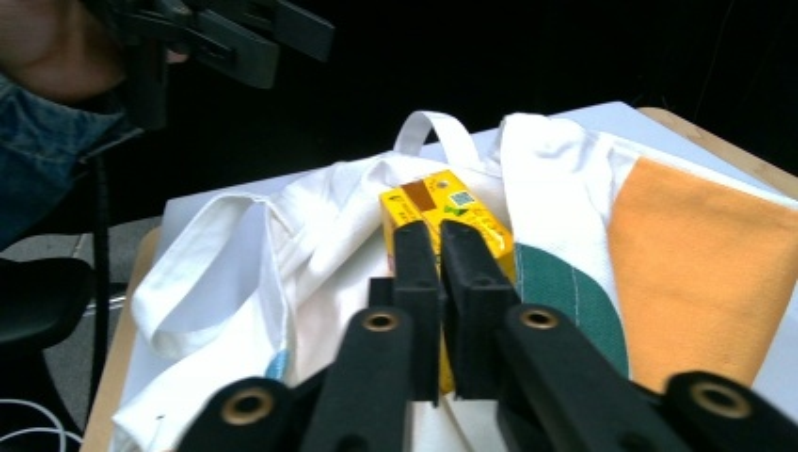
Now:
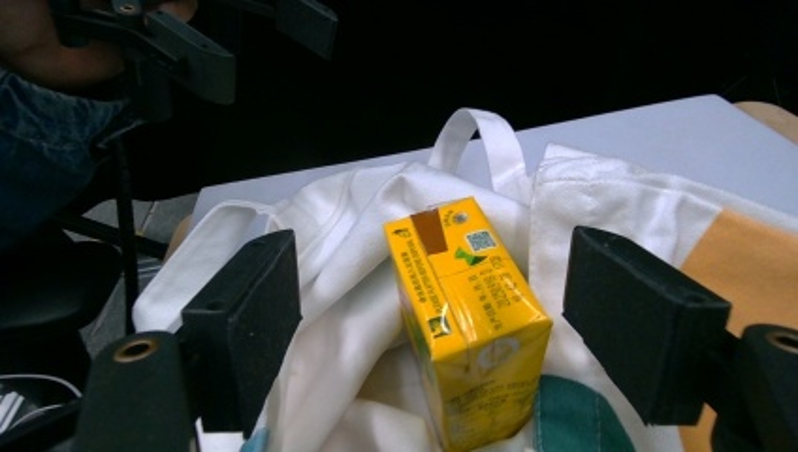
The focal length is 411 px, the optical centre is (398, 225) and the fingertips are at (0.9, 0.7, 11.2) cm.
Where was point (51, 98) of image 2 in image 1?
[55, 111]
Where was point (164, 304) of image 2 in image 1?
[164, 292]
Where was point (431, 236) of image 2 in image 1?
[422, 199]
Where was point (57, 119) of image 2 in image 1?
[56, 131]
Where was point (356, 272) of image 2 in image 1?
[348, 245]
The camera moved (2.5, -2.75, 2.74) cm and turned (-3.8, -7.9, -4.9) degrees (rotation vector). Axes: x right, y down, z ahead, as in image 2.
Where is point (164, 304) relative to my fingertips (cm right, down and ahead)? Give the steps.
In image 1: (164, 292)
Lens distortion: small
Without the rotation = (164, 292) rotated by (3.8, 7.9, 4.9) degrees = (232, 244)
Shift in x = 232 − 164 = 68 px
Pixels from centre = 232 − 398 = -166 px
Depth = (focal length × move right − pixels from centre × move ahead) ÷ shift = (411 × 2.5 − (-166) × 2.74) ÷ 68 = (1027.5 − (-454.84)) ÷ 68 = 1482.34 ÷ 68 = 21.8 cm
Right of the camera = (x − centre x) × depth ÷ focal length = (164 − 398) × 21.8 ÷ 411 = -12.4 cm
Down from the camera = (y − centre y) × depth ÷ focal length = (304 − 225) × 21.8 ÷ 411 = 4.2 cm
Offset = (right, down, depth) − fingertips = (-12.4, 4.2, 21.8) − (0.9, 0.7, 11.2) = (-13.3, 3.5, 10.6) cm
Between the fingers? no
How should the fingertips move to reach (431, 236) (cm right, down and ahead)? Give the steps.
In image 1: (422, 199)
Lens distortion: small
Without the rotation = (422, 199) rotated by (3.8, 7.9, 4.9) degrees = (483, 175)
Shift in y = 175 − 236 = -61 px
Pixels from centre = 175 − 225 = -50 px
Depth = (focal length × move down − pixels from centre × move ahead) ÷ shift = (411 × (-2.75) − (-50) × 2.74) ÷ (-61) = (-1130.25 − (-137)) ÷ (-61) = -993.25 ÷ (-61) = 16.3 cm
Right of the camera = (x − centre x) × depth ÷ focal length = (431 − 398) × 16.3 ÷ 411 = 1.3 cm
Down from the camera = (y − centre y) × depth ÷ focal length = (236 − 225) × 16.3 ÷ 411 = 0.4 cm
Offset = (right, down, depth) − fingertips = (1.3, 0.4, 16.3) − (0.9, 0.7, 11.2) = (0.4, -0.3, 5.1) cm
Between the fingers? no
